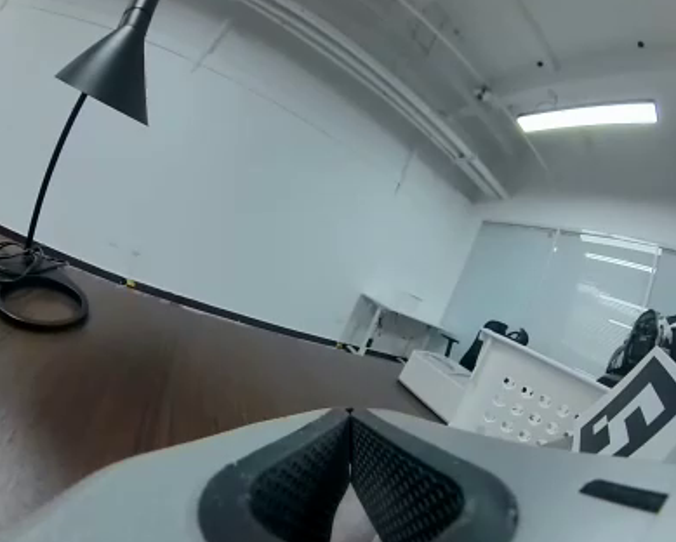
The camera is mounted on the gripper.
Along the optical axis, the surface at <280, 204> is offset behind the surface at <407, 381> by 189 cm.
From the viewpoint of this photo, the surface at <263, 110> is 221 cm away.
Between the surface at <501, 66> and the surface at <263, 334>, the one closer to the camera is the surface at <263, 334>.
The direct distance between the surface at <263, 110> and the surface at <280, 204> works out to 92 cm.
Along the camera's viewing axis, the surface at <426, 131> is 254 cm out.
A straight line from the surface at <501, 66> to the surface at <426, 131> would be 121 cm long.
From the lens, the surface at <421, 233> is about 324 cm away.
